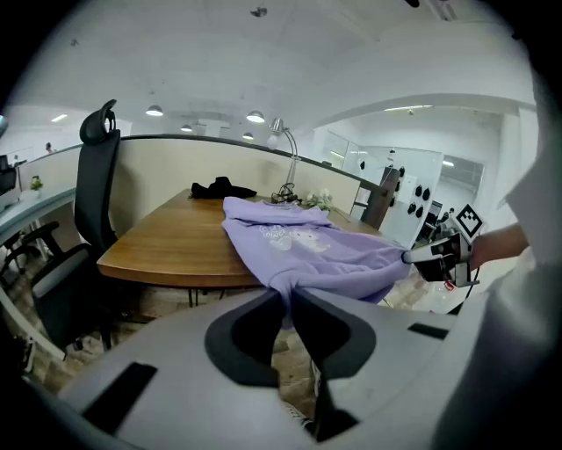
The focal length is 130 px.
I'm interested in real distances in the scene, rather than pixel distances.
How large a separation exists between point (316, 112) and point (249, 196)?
2986mm

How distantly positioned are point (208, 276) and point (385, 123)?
15.176ft

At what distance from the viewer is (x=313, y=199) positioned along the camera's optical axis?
30.35 inches

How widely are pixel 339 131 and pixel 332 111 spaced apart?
4.795 ft

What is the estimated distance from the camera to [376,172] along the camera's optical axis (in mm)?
3100

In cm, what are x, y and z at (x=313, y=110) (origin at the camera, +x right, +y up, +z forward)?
(66.6, 259.1, 245.9)

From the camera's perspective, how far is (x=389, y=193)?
1.247 meters

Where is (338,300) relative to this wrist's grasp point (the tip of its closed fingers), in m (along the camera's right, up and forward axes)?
(0.028, 0.002, -0.033)

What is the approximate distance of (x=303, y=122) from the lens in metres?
2.913

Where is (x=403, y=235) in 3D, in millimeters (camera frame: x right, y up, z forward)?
(2708, -274, 2395)

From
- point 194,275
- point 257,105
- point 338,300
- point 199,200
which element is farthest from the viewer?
point 257,105

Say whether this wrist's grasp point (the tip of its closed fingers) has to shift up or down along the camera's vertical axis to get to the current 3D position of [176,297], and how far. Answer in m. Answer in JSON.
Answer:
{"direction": "down", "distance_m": 0.486}

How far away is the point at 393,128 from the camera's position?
7.825ft

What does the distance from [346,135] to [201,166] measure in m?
4.180

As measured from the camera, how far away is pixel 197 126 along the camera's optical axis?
12.877ft

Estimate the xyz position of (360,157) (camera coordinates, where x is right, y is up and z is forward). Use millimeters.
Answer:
(2388, 2044, 3558)

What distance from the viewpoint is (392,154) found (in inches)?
42.45

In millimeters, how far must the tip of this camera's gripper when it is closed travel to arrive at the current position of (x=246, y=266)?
141

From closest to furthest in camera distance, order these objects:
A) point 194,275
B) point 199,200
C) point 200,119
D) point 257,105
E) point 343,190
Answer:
point 194,275 → point 199,200 → point 343,190 → point 257,105 → point 200,119

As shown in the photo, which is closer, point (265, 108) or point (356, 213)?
point (356, 213)

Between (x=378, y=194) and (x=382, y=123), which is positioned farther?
(x=382, y=123)

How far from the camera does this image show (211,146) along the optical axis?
571 millimetres

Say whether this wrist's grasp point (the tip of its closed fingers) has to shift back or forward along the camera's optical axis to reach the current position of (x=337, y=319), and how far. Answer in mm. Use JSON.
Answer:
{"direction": "back", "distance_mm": 53}

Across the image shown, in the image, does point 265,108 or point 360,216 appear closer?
point 360,216

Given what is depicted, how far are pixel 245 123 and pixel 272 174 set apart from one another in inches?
188.21

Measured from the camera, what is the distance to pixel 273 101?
9.908ft

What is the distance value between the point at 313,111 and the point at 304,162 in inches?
109.91
